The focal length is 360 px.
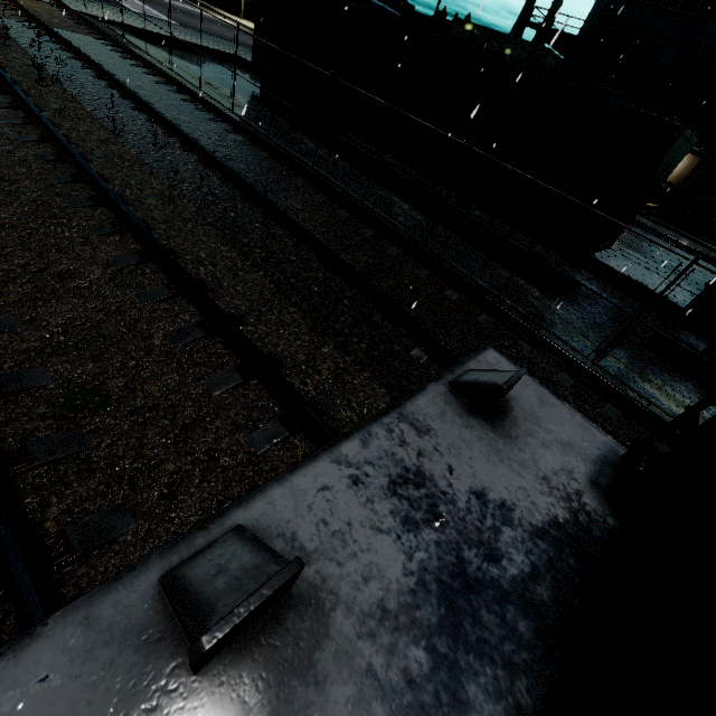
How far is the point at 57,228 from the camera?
447cm

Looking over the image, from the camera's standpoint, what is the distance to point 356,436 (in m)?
1.71

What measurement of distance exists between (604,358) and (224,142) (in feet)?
32.1

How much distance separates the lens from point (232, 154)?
829 cm

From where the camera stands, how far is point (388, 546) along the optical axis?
138cm

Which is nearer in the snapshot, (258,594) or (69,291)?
(258,594)

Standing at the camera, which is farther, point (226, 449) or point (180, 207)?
point (180, 207)

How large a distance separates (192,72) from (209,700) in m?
21.1

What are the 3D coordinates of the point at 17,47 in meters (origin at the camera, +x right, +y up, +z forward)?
(-8.96, 8.16, 9.41)

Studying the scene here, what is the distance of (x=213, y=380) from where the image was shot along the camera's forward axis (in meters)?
3.50

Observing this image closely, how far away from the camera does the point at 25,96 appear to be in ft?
21.3

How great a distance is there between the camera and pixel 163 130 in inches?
316

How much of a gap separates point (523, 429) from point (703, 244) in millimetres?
32182

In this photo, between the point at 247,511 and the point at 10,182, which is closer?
the point at 247,511

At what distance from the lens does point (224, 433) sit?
3156mm

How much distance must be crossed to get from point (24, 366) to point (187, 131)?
7.85 metres

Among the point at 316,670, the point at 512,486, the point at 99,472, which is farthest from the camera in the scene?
the point at 99,472

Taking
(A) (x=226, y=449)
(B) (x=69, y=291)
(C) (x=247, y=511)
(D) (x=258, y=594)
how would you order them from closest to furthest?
(D) (x=258, y=594), (C) (x=247, y=511), (A) (x=226, y=449), (B) (x=69, y=291)

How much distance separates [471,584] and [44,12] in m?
21.4

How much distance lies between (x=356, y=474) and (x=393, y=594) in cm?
46

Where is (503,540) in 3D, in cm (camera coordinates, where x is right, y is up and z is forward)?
(63, -79, 155)

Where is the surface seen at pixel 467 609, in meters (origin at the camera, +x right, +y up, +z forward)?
(0.40, -0.91, 1.30)

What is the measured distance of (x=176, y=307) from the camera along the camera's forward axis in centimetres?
410
